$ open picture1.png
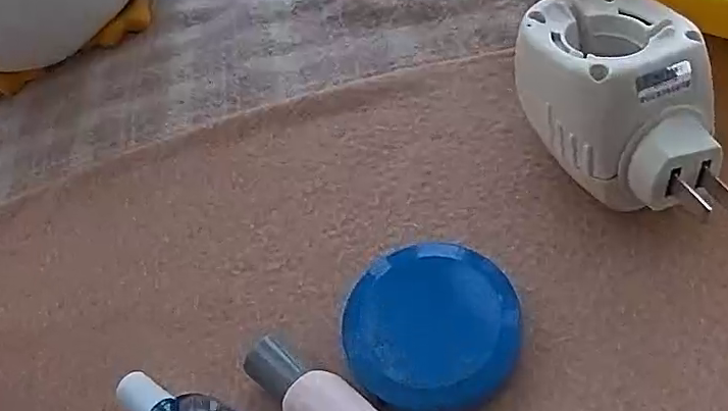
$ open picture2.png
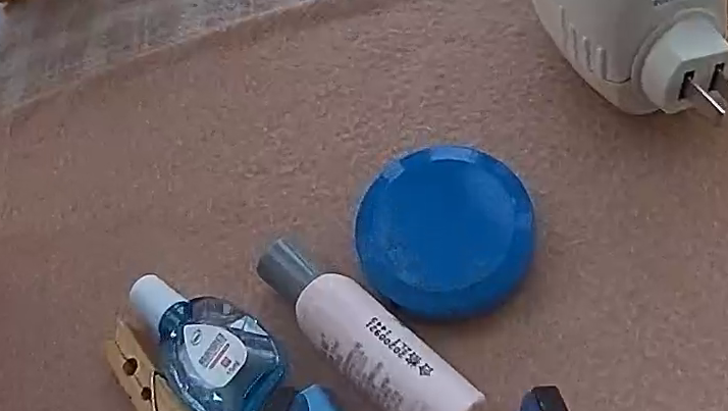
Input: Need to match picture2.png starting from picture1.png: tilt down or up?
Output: down
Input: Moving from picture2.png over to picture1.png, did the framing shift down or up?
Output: up
